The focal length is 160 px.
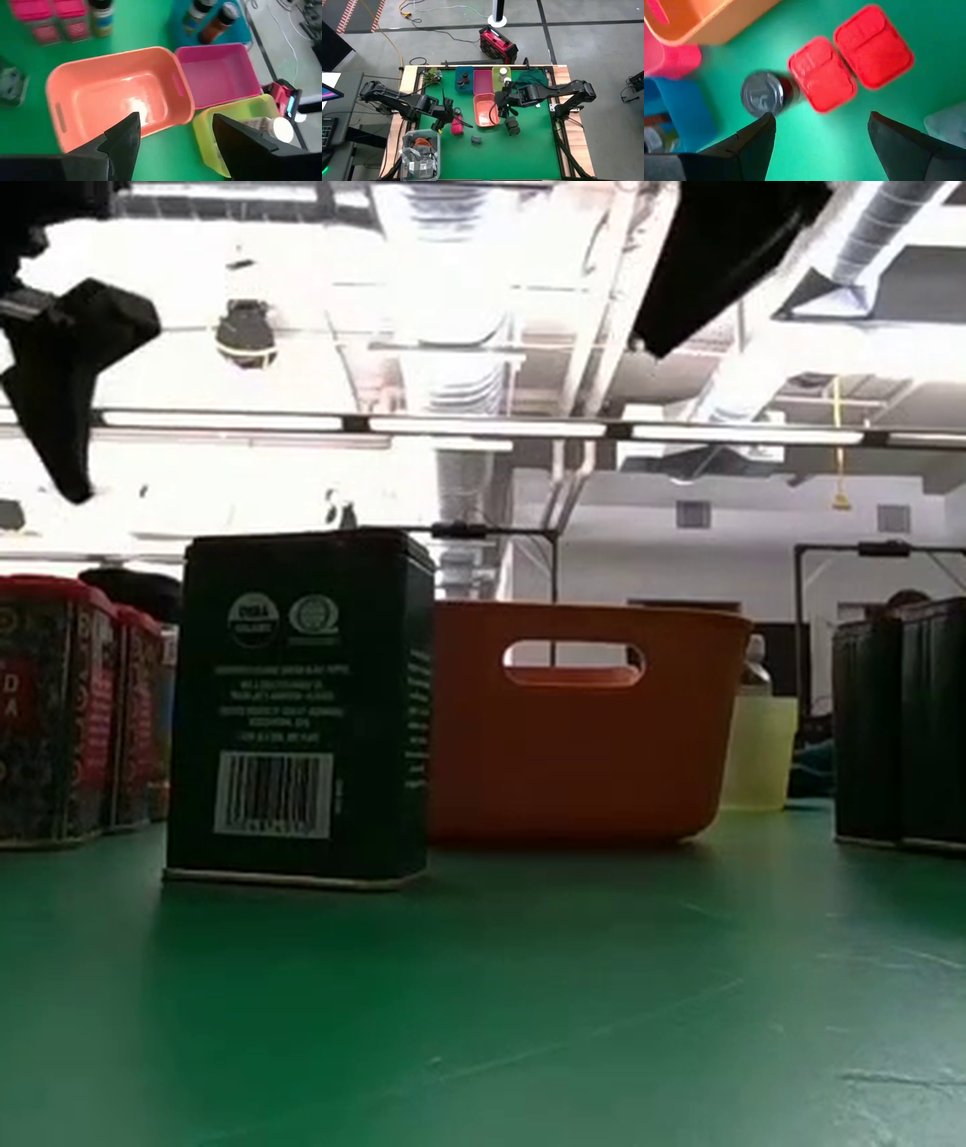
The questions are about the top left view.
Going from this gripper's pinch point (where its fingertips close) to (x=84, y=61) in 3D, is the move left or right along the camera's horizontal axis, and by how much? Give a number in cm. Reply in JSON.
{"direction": "left", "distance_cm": 12.8}

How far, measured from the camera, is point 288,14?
7.107 ft

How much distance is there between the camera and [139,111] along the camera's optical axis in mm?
332

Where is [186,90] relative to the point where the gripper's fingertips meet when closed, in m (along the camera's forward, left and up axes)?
(0.181, -0.033, 0.021)

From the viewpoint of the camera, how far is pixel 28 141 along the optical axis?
0.882ft

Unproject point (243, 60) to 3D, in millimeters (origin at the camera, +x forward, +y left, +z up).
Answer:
(394, -197, 75)

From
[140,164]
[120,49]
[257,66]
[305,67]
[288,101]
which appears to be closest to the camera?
[140,164]

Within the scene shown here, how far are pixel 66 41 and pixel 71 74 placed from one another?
110 millimetres

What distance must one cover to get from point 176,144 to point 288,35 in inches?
96.88

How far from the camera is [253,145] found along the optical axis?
2.51 inches

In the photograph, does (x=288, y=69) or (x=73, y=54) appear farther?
(x=288, y=69)

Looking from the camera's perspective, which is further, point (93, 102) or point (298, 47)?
point (298, 47)

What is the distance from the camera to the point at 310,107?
1543mm

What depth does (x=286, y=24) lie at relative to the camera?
82.42 inches

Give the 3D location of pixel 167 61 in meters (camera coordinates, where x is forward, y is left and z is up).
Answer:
(0.309, -0.011, 0.058)

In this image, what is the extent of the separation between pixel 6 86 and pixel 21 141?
95 mm

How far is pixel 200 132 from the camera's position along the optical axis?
331 mm

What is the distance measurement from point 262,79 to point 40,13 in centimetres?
189.4

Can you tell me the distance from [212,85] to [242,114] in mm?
102

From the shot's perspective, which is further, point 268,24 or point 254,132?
point 268,24

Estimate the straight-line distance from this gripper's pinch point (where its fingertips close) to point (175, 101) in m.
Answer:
0.219

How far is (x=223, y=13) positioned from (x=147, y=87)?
0.729 feet

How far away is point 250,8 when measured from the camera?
6.464ft

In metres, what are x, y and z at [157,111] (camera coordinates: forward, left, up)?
(0.343, 0.010, -0.043)

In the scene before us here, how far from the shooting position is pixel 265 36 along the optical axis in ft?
6.235

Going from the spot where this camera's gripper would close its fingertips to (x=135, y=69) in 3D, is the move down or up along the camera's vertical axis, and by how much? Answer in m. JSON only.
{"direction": "up", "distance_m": 0.064}

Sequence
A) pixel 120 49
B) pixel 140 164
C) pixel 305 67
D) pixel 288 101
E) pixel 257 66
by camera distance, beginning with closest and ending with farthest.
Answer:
pixel 140 164 → pixel 120 49 → pixel 288 101 → pixel 257 66 → pixel 305 67
